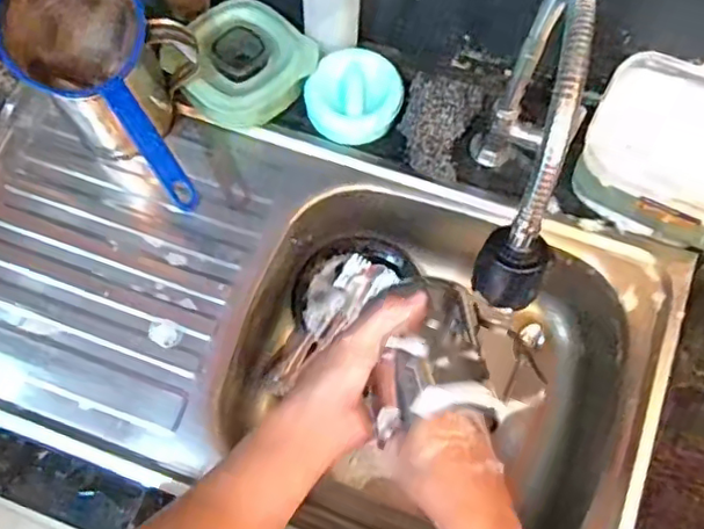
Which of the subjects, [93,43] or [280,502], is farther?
[93,43]

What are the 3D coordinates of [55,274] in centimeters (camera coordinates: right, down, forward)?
(-30.7, 1.0, 66.6)

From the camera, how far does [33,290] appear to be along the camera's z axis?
0.66 metres

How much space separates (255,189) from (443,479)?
1.329 feet

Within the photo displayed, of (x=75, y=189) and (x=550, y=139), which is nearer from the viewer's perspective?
(x=550, y=139)

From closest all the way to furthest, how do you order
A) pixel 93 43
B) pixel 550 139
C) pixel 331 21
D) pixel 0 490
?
pixel 550 139 < pixel 0 490 < pixel 93 43 < pixel 331 21

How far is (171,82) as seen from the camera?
708 mm

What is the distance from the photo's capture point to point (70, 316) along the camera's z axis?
656mm

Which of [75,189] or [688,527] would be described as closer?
[688,527]

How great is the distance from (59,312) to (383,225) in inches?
14.65

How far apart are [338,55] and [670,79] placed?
331 millimetres

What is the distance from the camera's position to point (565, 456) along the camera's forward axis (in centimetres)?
69.5

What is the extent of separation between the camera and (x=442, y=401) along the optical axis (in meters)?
0.44

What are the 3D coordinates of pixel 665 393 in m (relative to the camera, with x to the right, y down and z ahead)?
(0.293, 0.123, 0.637)

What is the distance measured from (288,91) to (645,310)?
1.414ft

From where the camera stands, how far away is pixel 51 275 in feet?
2.18

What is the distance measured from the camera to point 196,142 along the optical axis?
0.74m

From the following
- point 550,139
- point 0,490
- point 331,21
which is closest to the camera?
point 550,139

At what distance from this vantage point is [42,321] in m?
0.65

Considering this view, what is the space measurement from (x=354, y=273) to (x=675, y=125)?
1.179 ft

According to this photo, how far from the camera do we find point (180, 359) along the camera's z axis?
637mm

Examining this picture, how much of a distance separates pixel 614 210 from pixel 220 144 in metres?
0.43

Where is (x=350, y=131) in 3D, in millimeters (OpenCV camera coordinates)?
(-3, -138, 713)
